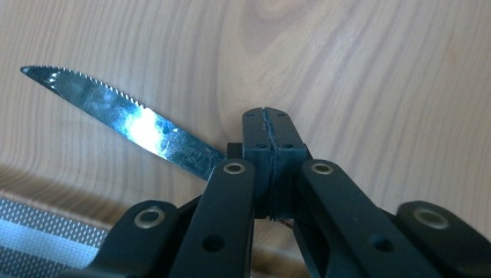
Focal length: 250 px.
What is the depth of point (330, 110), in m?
0.11
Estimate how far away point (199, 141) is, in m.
0.11
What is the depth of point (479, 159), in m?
0.11
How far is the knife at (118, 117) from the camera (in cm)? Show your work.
Physical span ≈ 1.5 cm
Opposite edges: (112, 128), (130, 98)
Apparent span = sqrt((130 - 112)^2 + (128 - 98)^2) = 35 px
Depth = focal length * physical span / apparent span = 250 * 1.5 / 35 = 10.7 cm
